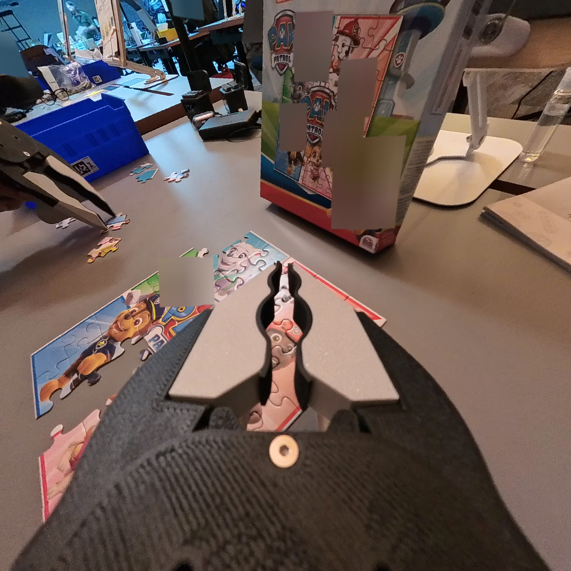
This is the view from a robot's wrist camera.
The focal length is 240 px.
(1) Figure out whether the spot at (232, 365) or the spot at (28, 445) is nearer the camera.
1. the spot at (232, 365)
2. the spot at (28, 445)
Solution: 1. the spot at (232, 365)
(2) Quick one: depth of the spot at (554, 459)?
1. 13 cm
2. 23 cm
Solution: 1. 13 cm
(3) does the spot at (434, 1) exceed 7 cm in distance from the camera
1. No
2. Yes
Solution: 2. Yes
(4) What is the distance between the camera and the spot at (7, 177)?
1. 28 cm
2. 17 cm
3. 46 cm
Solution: 1. 28 cm
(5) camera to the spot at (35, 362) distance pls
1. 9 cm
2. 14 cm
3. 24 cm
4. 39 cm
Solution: 3. 24 cm
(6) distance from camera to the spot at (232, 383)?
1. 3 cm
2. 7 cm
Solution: 2. 7 cm
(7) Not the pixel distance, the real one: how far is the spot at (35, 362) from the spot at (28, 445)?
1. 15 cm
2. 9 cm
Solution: 2. 9 cm
